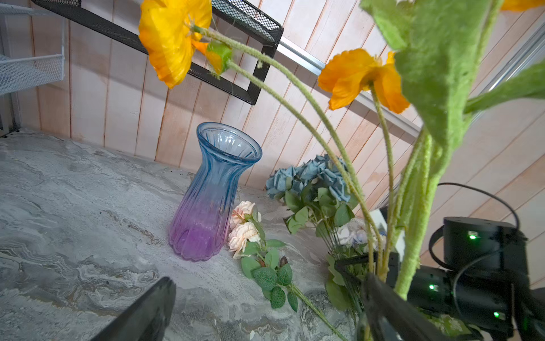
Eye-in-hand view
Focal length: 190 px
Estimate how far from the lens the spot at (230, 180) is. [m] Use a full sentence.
The range from the camera to the spot at (230, 180) is 0.288 m.
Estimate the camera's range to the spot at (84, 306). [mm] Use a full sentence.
The z-distance from the camera to the spot at (84, 306) is 243 mm.
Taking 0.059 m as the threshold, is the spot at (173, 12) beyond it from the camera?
yes
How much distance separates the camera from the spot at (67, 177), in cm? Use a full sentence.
The estimated depth of the spot at (67, 177) from the camera is 36.9 cm.
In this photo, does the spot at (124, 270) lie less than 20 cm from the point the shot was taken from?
no
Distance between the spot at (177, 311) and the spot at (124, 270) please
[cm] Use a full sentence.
From the spot at (177, 311) to the spot at (124, 270) it is 10.1 cm.
